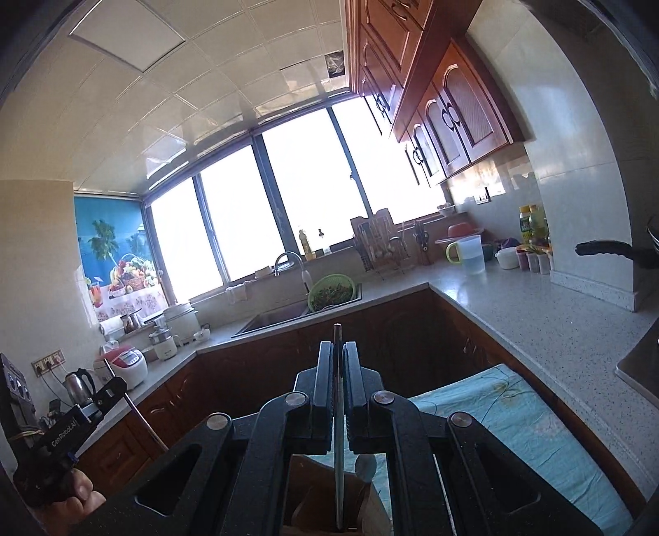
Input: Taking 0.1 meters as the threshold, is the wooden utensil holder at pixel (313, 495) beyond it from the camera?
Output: yes
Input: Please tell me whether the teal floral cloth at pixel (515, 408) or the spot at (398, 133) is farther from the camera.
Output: spot at (398, 133)
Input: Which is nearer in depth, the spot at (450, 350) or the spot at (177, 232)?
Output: spot at (450, 350)
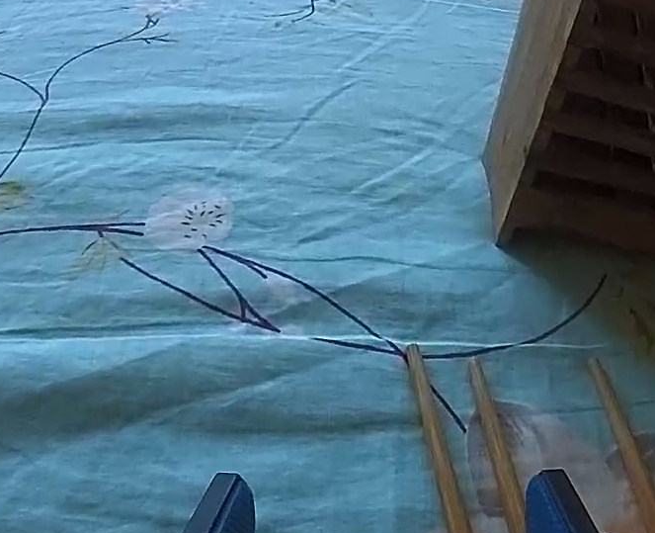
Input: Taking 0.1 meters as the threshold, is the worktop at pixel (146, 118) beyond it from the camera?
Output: yes
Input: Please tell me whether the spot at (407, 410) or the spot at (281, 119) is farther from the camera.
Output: spot at (281, 119)
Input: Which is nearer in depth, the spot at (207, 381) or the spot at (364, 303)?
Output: spot at (207, 381)
